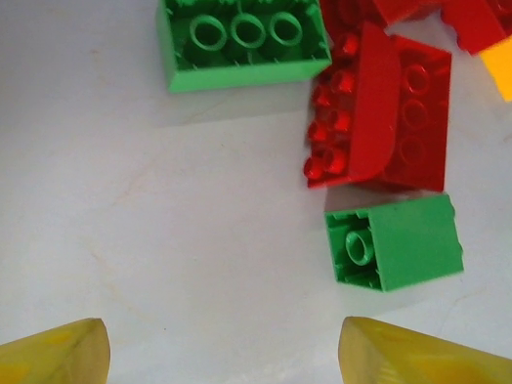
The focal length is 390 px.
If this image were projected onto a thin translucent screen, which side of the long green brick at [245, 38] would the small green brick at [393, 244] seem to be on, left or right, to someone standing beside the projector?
right
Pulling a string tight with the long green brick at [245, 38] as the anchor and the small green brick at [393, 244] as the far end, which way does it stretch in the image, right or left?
right
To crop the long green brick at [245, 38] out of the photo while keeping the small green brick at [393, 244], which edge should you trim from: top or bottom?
top
